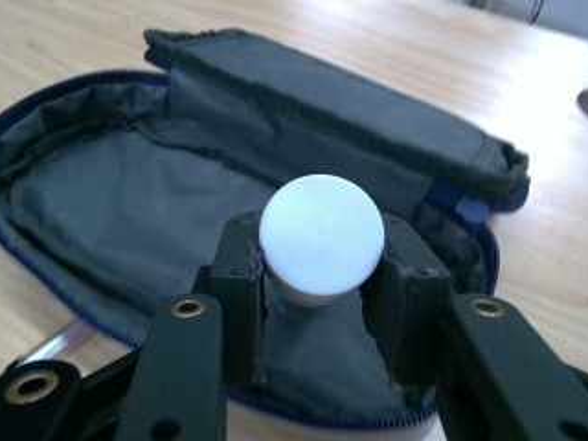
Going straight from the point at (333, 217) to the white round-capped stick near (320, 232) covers 0.005 meters.
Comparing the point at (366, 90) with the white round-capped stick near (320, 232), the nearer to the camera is the white round-capped stick near (320, 232).
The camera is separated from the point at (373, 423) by 0.113 meters.
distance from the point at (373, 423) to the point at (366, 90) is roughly 0.178 meters
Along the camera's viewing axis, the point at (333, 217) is 0.087 meters out.
